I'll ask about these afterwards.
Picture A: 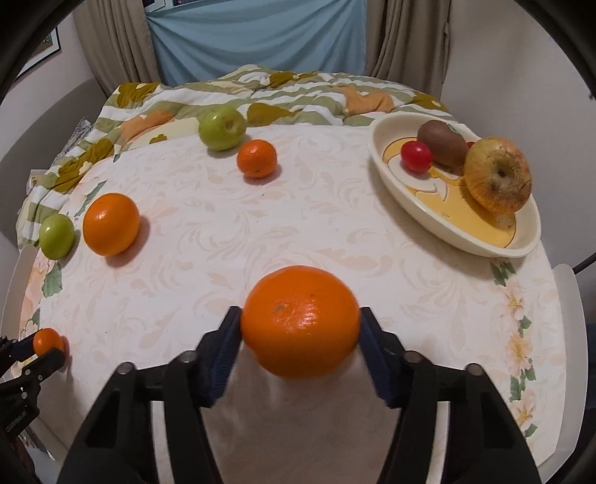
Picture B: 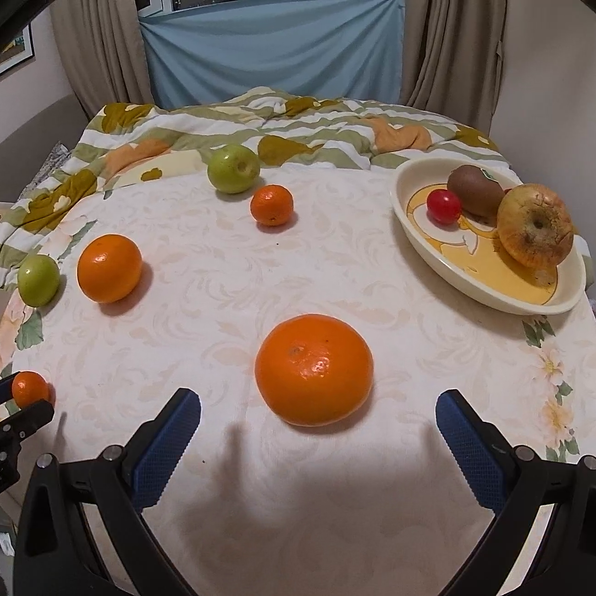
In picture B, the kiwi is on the right.
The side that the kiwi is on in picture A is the right.
